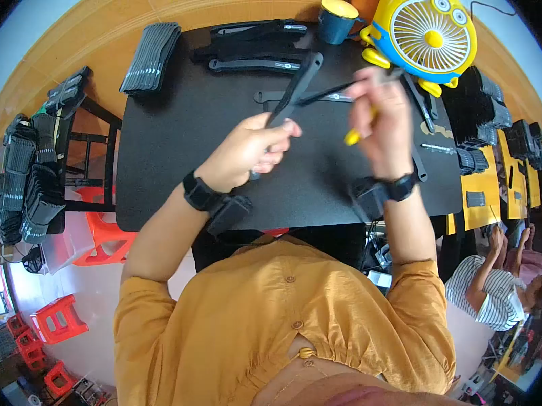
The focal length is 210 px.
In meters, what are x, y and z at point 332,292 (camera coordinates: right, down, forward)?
(0.082, 0.116, 0.246)

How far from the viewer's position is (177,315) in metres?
0.211

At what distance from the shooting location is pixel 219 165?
24.5 cm

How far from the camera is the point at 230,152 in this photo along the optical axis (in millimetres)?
244

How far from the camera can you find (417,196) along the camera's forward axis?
0.263 metres

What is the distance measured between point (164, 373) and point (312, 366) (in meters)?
0.153

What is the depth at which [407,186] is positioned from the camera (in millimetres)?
238

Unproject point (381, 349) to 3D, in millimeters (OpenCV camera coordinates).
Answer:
(129, 166, 168)

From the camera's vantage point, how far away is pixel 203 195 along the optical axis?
0.248 meters

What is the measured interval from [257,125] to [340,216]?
0.209 m

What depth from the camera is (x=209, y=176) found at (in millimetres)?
246

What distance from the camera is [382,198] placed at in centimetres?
26.5

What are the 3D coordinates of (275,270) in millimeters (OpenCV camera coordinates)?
(7, 100, 297)

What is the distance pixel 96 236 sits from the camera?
24.78 inches
